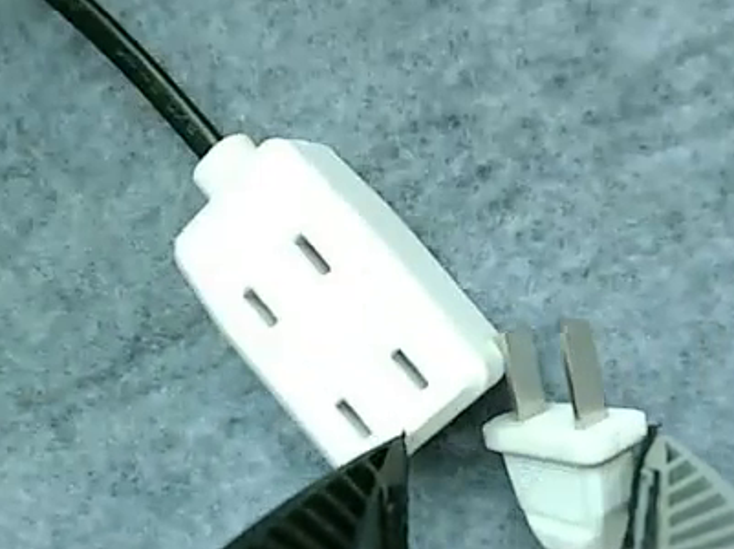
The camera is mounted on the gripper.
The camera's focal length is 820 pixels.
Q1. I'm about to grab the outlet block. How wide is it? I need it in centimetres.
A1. approximately 3.3 centimeters

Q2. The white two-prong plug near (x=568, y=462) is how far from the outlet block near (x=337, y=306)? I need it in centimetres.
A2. approximately 4.1 centimeters

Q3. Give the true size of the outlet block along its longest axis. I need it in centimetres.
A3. approximately 5.7 centimeters

